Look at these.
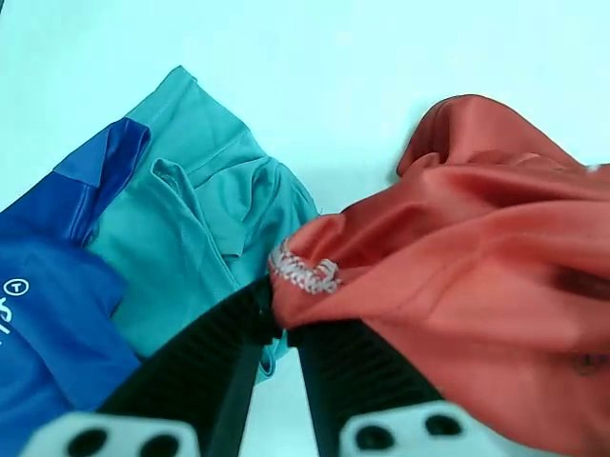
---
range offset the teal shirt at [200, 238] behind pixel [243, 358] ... 14 centimeters.
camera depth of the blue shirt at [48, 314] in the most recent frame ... 23 centimeters.
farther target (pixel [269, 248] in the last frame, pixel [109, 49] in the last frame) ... Pixel [109, 49] in the last frame.
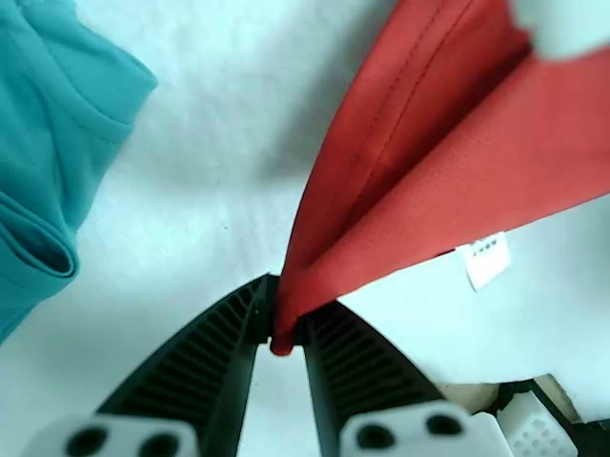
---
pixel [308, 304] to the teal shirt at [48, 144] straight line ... 9 centimeters.
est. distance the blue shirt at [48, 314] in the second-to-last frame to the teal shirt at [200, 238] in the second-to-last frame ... 9 centimeters.
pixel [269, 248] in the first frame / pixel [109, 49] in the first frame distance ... 21 centimeters.
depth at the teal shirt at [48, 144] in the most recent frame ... 13 centimeters.
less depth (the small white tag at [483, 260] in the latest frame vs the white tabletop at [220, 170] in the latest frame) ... The white tabletop.
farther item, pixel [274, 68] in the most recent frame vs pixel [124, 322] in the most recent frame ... Pixel [124, 322] in the most recent frame.
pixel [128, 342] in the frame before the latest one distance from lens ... 26 centimeters.
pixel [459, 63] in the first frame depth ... 27 centimeters.
